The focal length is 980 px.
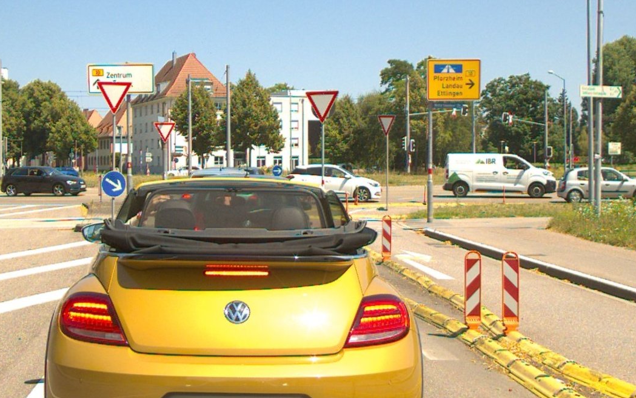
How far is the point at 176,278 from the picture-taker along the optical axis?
432 centimetres

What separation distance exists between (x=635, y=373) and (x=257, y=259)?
4345 millimetres

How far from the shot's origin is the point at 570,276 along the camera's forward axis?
14496mm

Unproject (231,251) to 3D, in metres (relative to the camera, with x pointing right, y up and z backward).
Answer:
(-0.41, -0.23, -4.59)

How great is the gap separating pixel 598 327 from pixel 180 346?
22.3ft

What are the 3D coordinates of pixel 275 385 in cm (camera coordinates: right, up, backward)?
(-17, -70, -390)

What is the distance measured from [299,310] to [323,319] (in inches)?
4.3

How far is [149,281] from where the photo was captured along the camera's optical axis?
4333mm

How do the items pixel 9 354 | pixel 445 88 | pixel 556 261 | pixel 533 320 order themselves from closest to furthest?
pixel 9 354, pixel 533 320, pixel 556 261, pixel 445 88

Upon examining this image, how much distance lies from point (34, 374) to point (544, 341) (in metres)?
4.55

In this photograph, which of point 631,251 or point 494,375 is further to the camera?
point 631,251

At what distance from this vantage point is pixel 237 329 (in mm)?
4154

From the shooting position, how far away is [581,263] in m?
15.3

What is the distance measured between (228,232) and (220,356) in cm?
147

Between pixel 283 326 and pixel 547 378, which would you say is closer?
pixel 283 326

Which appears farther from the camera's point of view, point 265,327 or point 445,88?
point 445,88

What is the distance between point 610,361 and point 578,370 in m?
0.85

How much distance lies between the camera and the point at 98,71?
1048 inches

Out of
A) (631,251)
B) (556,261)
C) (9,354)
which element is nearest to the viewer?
(9,354)

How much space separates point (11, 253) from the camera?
57.8 ft

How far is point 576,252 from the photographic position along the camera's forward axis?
1725cm

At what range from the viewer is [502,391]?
280 inches

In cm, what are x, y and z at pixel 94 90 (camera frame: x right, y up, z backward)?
(-614, 284, -2652)
